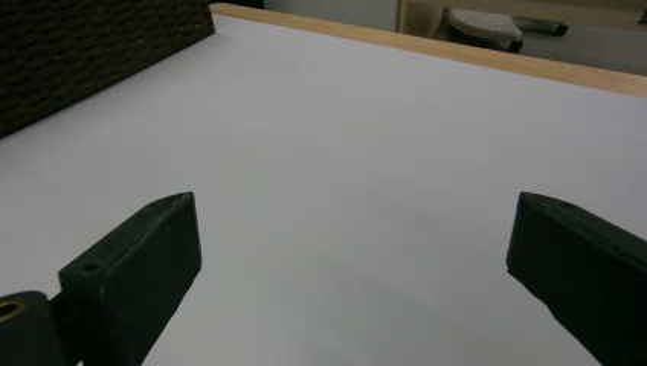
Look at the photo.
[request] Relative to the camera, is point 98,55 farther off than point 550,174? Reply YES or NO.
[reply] YES
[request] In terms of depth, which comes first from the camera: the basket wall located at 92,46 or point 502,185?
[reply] point 502,185
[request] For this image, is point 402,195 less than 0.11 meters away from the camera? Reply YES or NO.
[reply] NO
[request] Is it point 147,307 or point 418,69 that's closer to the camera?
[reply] point 147,307
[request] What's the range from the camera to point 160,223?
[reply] 0.07 meters
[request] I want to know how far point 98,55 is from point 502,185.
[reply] 0.45 meters
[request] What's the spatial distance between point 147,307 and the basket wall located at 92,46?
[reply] 0.43 meters
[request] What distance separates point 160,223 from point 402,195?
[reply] 0.21 meters
